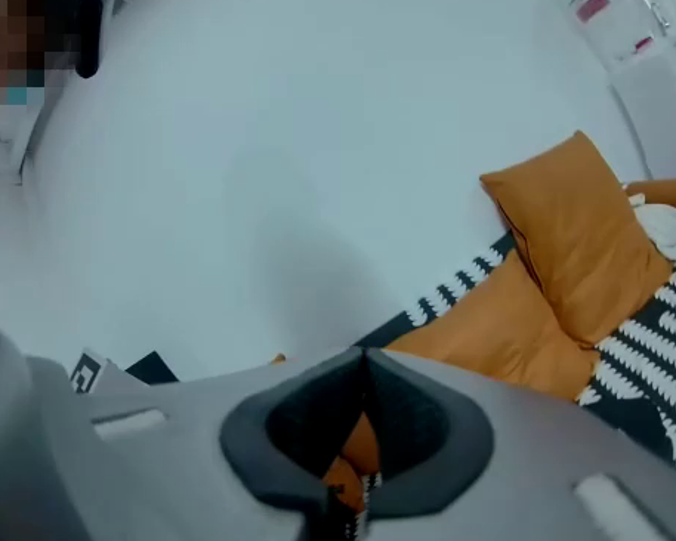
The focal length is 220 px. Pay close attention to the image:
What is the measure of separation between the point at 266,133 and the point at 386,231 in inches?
19.13

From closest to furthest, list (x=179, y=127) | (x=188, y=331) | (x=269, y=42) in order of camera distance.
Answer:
(x=269, y=42) → (x=179, y=127) → (x=188, y=331)

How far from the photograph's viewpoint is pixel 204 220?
0.703 meters

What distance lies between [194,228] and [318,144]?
514 mm

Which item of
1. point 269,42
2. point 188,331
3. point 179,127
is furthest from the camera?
point 188,331

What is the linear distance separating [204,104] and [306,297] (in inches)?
30.23

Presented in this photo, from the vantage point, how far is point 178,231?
72.6 centimetres

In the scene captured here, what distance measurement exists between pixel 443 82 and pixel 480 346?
2.542 ft

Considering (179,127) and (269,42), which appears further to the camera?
(179,127)

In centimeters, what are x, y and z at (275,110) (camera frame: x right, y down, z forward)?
(-20.9, -49.7, 59.1)

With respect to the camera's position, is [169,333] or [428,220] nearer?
[428,220]

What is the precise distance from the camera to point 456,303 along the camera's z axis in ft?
1.819

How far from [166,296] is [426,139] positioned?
1097mm

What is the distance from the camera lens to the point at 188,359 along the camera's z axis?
0.854m

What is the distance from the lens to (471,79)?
48.7cm

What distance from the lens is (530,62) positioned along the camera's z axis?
0.421 m

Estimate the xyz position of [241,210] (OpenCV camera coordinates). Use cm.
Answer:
(-31.1, -18.5, 67.8)

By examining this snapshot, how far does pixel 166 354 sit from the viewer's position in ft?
2.850

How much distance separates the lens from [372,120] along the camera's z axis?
56.9 cm

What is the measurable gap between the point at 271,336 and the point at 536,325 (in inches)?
30.63

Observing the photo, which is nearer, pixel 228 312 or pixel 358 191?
pixel 358 191

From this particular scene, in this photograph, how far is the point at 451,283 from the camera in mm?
621

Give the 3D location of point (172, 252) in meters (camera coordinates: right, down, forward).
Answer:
(-0.620, -0.052, 0.748)
